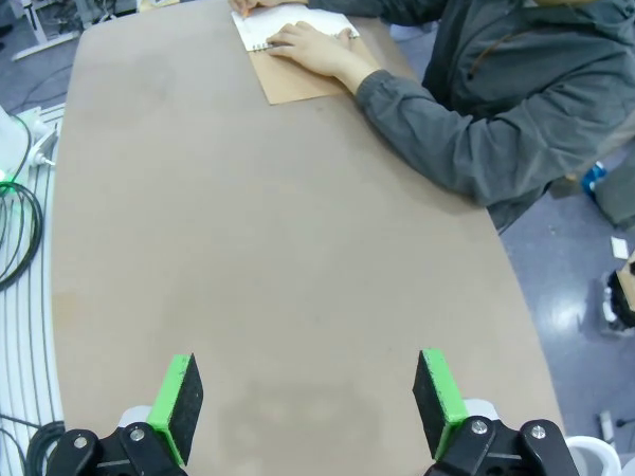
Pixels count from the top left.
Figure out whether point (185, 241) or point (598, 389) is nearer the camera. The closer one is point (185, 241).
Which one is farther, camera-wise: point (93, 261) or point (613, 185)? Point (613, 185) is deeper.
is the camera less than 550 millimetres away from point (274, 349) Yes
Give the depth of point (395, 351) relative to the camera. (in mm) That's 417 millimetres.
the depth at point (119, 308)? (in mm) Its depth is about 400 millimetres.
